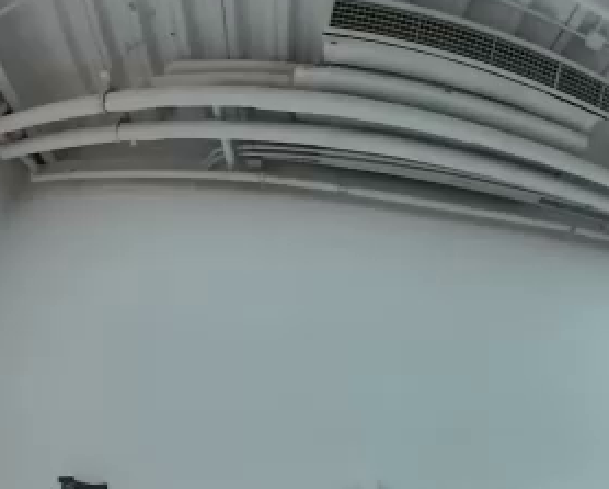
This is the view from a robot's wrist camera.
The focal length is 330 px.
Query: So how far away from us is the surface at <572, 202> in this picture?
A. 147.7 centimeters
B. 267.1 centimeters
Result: A
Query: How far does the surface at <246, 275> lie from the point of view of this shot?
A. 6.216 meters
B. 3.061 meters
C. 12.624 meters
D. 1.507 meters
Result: D
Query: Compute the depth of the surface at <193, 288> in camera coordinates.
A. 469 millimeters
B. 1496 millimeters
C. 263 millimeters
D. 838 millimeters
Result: B
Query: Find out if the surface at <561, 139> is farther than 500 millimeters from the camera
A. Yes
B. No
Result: A
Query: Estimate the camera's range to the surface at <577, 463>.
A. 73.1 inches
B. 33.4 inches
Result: B
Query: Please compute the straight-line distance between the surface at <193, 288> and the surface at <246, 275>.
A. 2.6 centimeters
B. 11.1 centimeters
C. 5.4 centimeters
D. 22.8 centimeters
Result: D
